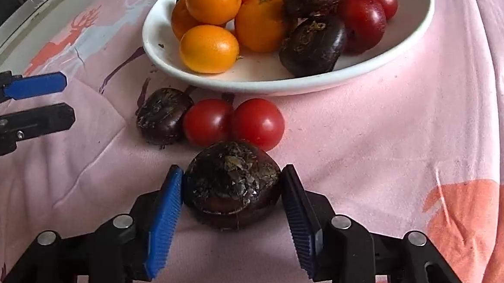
Prompt: Does the dark brown fruit at pixel column 232, row 179 have a width larger than 7 cm? (yes/no)
Response: No.

Prompt: Tell me which of the dark brown fruit at pixel column 232, row 179 and the white plate sits nearer to the lens.
Response: The dark brown fruit.

